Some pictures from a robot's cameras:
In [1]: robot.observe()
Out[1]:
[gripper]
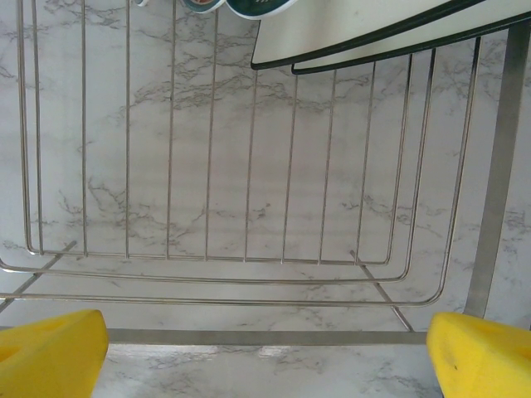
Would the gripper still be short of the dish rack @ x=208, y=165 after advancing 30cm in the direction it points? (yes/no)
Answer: no
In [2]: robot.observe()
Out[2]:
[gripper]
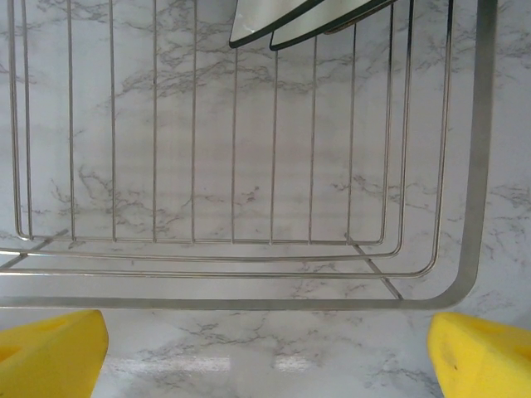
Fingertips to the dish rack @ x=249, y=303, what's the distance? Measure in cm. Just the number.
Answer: 8.2
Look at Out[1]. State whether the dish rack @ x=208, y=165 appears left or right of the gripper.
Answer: left
